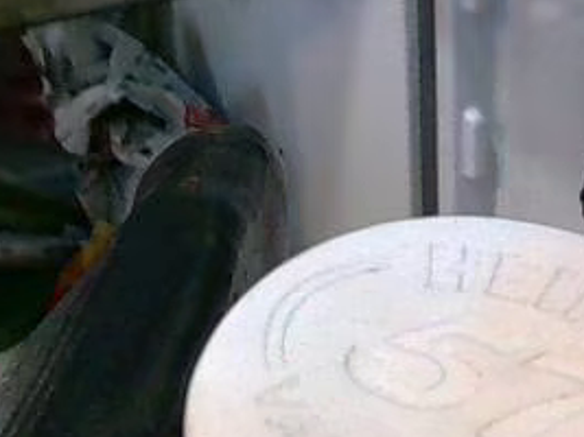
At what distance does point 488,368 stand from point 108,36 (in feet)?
2.039

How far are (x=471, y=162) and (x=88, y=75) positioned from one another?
33.3cm

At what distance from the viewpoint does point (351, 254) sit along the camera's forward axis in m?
0.068

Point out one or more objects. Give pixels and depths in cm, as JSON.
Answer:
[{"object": "Heinz bottle", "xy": [501, 433], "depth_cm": 5.7}]

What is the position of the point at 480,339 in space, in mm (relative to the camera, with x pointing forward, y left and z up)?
(62, -13, -8)

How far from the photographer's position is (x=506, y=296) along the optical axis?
0.210 ft

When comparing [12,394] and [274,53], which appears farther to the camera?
[274,53]

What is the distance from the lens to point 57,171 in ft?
2.161

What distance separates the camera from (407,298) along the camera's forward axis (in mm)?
64

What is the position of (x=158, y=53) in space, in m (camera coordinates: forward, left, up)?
(0.716, 0.108, 0.135)

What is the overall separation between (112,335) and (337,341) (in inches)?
0.62

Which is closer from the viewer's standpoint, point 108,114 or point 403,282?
point 403,282

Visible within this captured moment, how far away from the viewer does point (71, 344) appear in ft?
0.209

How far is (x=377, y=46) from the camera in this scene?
0.473 meters

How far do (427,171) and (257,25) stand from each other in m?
0.174

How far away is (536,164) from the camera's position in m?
0.390

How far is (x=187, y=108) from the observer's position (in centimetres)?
59.3

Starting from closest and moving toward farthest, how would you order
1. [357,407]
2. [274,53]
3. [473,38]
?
[357,407] < [473,38] < [274,53]
